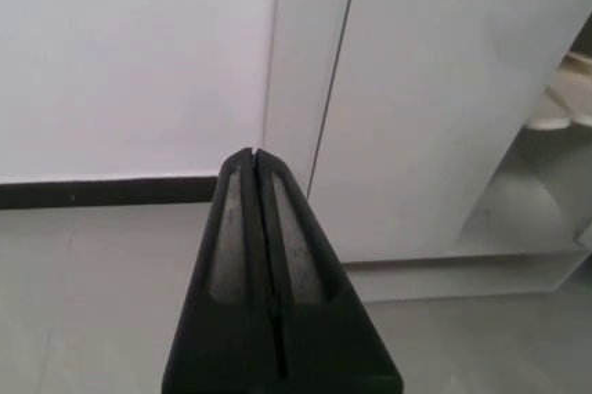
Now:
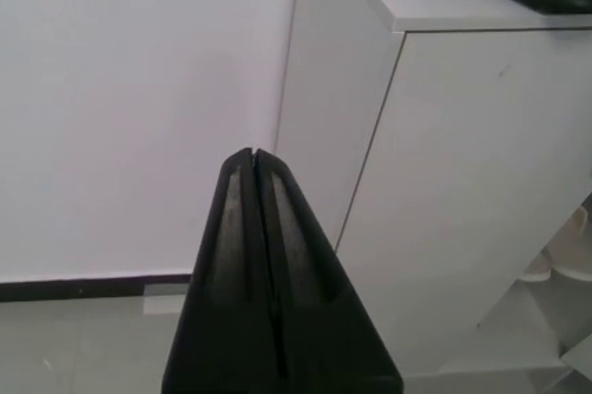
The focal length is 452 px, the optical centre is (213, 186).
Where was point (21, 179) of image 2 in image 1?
[8, 48]
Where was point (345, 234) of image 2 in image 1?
[347, 3]
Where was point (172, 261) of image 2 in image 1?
[167, 162]
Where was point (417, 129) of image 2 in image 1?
out of view
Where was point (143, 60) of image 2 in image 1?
out of view
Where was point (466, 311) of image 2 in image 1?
[479, 154]
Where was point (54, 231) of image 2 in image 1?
[44, 118]
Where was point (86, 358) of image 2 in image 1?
[77, 260]
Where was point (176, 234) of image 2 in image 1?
[171, 124]
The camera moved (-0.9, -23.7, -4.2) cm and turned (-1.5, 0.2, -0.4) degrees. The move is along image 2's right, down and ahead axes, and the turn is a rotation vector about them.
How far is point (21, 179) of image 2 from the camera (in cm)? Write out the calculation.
In image 1: (8, 48)
Lens distortion: small
Without the rotation = (8, 48) rotated by (1.5, -0.2, 0.4) degrees = (5, 33)
Disparity in y = 33 - 179 = -146 px
Pixels from centre = 33 - 186 = -153 px
Depth = (focal length × move down - pixels from centre × move ahead) / disparity = (452 × (-23.7) - (-153) × (-4.2)) / (-146) = (-10712.4 - 642.6) / (-146) = -11355 / (-146) = 77.8 cm
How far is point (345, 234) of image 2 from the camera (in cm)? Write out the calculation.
In image 1: (347, 3)
Lens distortion: small
Without the rotation = (347, 3) rotated by (1.5, -0.2, 0.4) degrees = (348, -10)
Disparity in y = -10 - 234 = -244 px
Pixels from centre = -10 - 186 = -196 px
Depth = (focal length × move down - pixels from centre × move ahead) / disparity = (452 × (-23.7) - (-196) × (-4.2)) / (-244) = (-10712.4 - 823.2) / (-244) = -11535.6 / (-244) = 47.3 cm
